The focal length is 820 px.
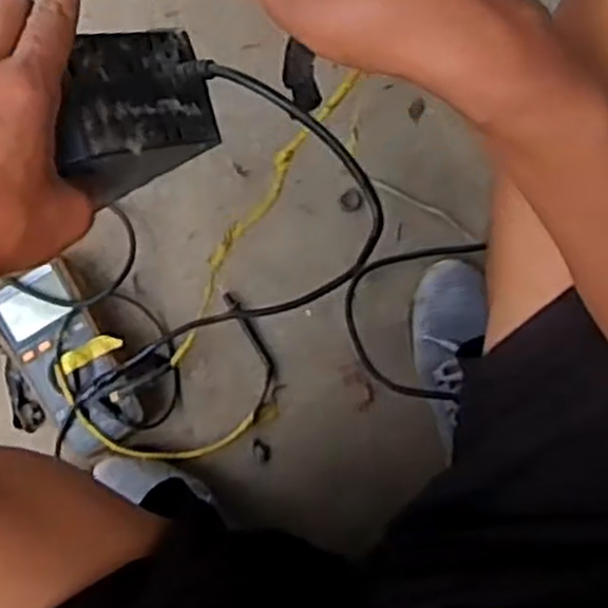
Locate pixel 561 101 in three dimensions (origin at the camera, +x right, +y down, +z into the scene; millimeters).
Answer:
(96, -76, 307)

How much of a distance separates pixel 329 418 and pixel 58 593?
1.289ft

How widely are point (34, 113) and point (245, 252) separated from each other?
394mm

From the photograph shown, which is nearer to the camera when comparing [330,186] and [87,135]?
[87,135]

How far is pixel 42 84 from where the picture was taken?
0.35 metres

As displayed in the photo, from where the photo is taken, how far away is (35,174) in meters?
0.35

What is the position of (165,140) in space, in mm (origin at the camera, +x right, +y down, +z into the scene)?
(-70, -82, 411)

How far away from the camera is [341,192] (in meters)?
0.75

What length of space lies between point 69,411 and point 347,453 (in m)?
0.25

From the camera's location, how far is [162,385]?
74.3cm

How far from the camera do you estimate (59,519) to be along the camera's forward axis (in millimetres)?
386

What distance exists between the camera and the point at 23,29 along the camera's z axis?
0.36 meters

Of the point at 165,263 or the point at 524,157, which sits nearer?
the point at 524,157

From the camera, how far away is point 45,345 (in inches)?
27.97

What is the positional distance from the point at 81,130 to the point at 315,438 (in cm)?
42.8

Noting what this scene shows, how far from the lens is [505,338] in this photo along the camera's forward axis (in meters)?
0.45

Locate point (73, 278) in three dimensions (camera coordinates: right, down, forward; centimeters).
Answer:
(-20.4, -2.3, 72.1)

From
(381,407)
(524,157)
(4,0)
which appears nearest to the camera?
(524,157)

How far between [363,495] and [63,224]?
45.4 centimetres

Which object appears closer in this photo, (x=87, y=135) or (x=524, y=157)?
(x=524, y=157)

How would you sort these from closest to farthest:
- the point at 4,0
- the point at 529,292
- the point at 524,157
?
1. the point at 524,157
2. the point at 4,0
3. the point at 529,292

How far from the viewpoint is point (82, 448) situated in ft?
2.35

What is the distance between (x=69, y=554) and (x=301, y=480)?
0.37 m
